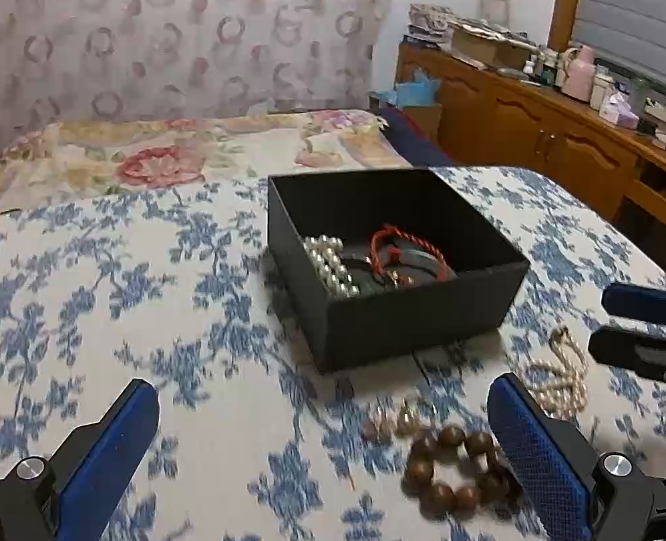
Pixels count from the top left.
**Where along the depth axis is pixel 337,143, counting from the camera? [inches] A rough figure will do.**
49 in.

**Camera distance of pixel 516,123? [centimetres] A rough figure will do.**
150 cm.

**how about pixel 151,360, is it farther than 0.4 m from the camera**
No.

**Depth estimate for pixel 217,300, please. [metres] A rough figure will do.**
0.25 m.

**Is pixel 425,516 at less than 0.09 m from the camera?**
No.

